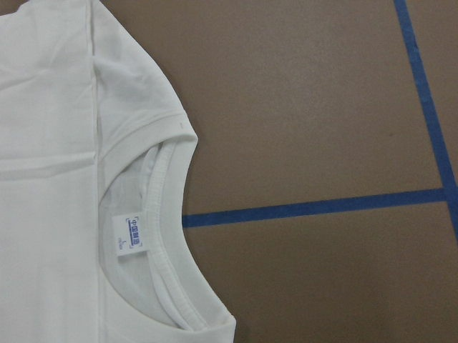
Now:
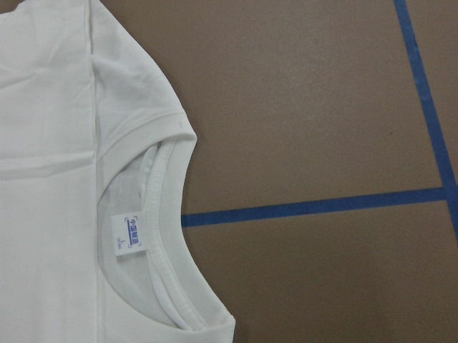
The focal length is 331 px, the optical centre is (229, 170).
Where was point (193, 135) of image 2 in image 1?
[194, 136]
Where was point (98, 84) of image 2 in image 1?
[99, 85]
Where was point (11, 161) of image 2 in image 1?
[13, 161]
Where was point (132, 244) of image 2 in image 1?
[133, 244]
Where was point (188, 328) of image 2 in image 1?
[189, 328]
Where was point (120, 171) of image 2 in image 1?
[121, 172]
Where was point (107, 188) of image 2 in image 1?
[108, 188]
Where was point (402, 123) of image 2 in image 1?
[402, 125]
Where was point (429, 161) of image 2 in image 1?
[429, 162]
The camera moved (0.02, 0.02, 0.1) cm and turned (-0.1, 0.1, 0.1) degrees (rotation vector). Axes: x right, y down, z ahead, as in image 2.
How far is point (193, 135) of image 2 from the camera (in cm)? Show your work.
Same point in image 1: (194, 136)
Lens distortion: small
Without the rotation = (194, 136) rotated by (0.1, -0.1, -0.1) degrees = (193, 135)
Parallax in x = 193 - 193 = 0 px, too small to triangulate
Depth ≈ 27.4 cm
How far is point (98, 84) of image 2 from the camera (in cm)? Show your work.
Same point in image 1: (99, 85)
Lens distortion: small
Without the rotation = (99, 85) rotated by (0.1, -0.1, -0.1) degrees = (98, 85)
Parallax in y = 85 - 84 = 1 px, too small to triangulate
Depth ≈ 29.9 cm
